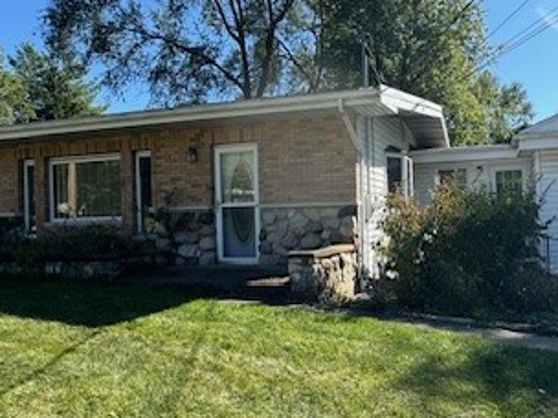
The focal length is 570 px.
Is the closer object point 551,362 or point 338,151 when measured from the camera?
point 551,362

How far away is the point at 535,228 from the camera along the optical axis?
7.07 m

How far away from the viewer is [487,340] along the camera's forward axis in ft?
17.7

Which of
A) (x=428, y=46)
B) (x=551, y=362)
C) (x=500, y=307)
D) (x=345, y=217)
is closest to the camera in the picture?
(x=551, y=362)

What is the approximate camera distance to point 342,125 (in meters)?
8.89

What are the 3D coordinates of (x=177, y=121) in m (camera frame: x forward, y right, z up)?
(9.92, -1.62, 1.46)

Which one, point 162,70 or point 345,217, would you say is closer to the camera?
point 345,217

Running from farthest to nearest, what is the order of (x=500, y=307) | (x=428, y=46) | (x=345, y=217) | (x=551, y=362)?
(x=428, y=46), (x=345, y=217), (x=500, y=307), (x=551, y=362)

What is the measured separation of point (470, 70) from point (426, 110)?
1505 cm

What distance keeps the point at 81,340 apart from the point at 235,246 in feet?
14.9

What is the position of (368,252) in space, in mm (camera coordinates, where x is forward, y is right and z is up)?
(9075, 1475, -694)

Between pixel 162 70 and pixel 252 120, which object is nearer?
pixel 252 120

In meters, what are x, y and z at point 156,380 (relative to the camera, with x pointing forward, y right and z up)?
(4.40, -0.86, -1.27)

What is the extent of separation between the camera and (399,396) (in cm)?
395

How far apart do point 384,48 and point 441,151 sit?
968cm

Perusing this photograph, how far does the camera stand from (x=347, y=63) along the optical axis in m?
23.7

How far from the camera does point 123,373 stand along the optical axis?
4.58 meters

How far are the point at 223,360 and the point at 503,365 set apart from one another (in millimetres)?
2363

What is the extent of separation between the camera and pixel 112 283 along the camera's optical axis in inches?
352

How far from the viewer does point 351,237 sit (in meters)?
8.72

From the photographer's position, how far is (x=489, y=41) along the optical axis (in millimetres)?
23829

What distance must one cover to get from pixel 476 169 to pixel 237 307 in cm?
941

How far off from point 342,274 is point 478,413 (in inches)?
176
